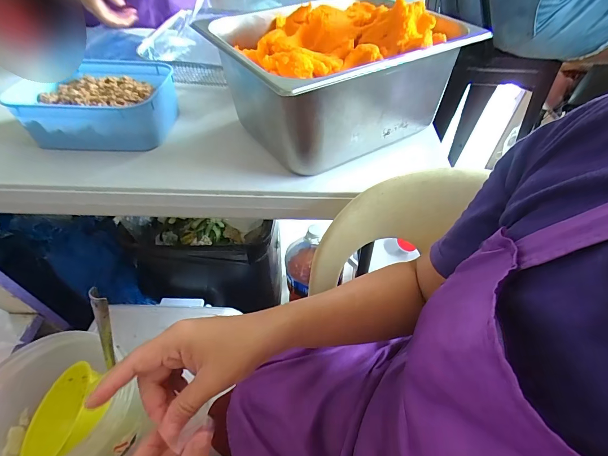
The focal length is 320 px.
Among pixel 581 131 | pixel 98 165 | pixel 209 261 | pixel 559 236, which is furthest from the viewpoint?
pixel 209 261

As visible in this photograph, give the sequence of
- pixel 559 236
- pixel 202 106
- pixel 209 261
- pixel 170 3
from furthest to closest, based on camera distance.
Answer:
pixel 170 3, pixel 209 261, pixel 202 106, pixel 559 236

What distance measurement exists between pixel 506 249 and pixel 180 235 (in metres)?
0.672

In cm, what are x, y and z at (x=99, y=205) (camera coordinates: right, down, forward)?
(-26.8, -2.8, 44.8)

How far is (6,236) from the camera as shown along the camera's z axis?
0.649 m

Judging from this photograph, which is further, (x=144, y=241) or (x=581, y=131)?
(x=144, y=241)

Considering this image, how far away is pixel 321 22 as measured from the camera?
0.435 m

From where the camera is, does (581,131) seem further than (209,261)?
No

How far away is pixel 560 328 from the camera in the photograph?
145 mm

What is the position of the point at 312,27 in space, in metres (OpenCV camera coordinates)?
(0.013, -0.259, 0.432)

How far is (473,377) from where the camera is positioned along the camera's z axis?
6.05 inches

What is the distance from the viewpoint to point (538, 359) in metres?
0.148

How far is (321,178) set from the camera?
1.494 ft

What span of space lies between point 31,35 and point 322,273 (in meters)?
0.798

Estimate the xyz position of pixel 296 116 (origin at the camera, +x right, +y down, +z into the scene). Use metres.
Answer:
(-0.006, -0.122, 0.364)

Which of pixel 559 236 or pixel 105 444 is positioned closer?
pixel 559 236

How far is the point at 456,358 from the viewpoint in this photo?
17.0cm

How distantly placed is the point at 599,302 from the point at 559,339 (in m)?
0.024

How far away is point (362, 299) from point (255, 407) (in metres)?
0.236

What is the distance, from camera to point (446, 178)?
38.6 centimetres

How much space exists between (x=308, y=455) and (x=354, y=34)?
1.776 feet

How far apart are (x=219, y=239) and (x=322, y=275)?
393mm

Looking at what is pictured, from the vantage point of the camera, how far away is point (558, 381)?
13.7 cm
